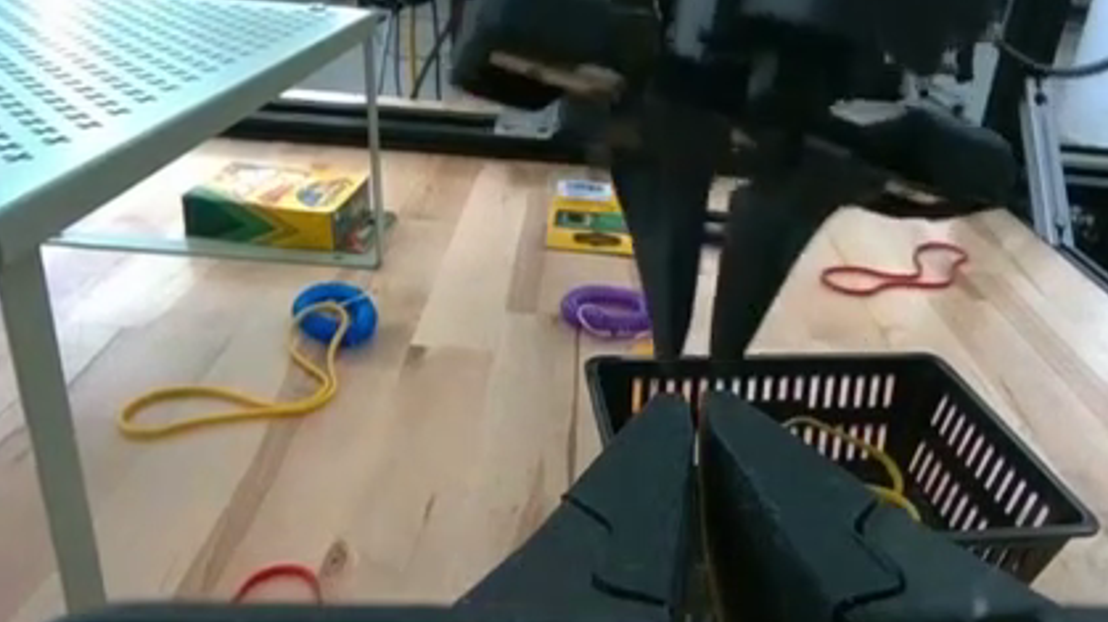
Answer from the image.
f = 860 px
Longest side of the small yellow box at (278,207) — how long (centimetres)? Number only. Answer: 11.4
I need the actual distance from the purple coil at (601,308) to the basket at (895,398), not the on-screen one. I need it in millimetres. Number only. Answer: 185
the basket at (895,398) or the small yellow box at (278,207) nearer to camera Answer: basket
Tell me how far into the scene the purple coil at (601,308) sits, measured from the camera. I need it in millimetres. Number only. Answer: 500
